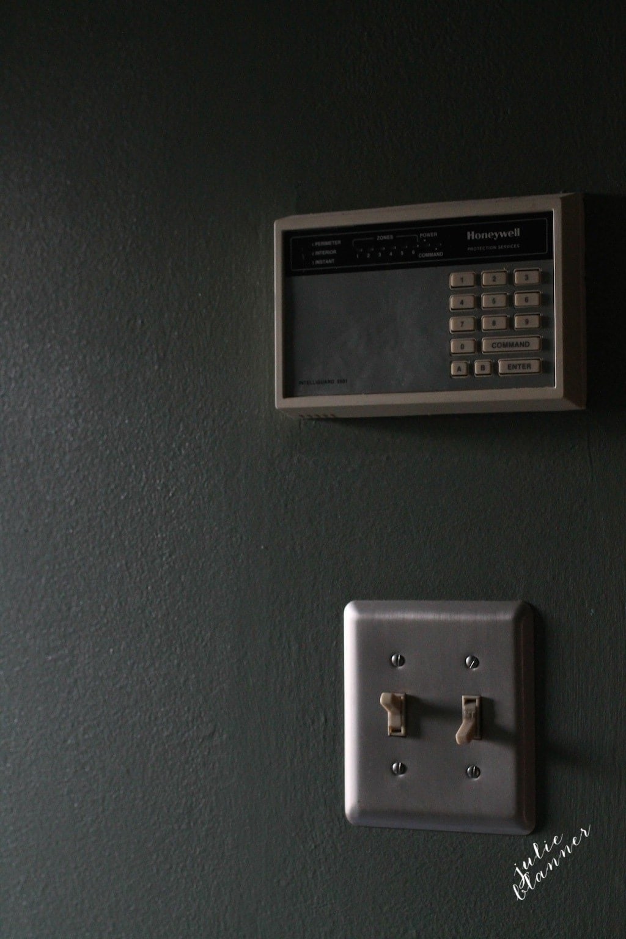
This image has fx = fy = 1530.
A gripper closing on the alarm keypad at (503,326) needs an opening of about 6 cm.
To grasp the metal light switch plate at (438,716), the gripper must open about 11 cm.
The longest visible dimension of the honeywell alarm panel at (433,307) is 17 cm.
